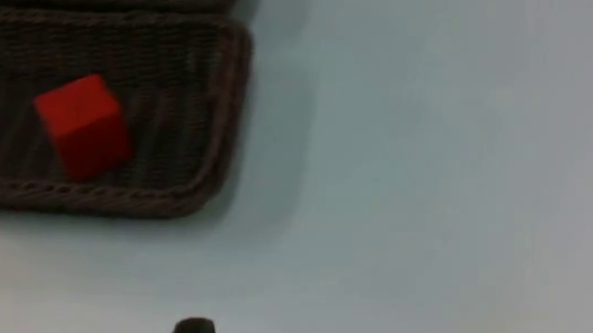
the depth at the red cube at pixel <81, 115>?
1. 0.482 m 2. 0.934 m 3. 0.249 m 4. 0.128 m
1
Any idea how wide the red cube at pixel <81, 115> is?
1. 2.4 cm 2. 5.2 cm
2
